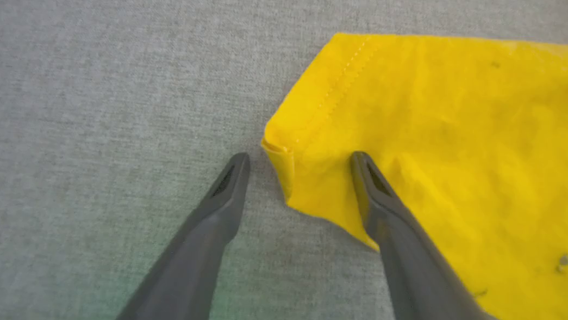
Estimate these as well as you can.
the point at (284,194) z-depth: 10cm
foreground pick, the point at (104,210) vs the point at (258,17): the point at (104,210)
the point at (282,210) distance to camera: 10cm
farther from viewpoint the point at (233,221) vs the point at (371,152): the point at (371,152)
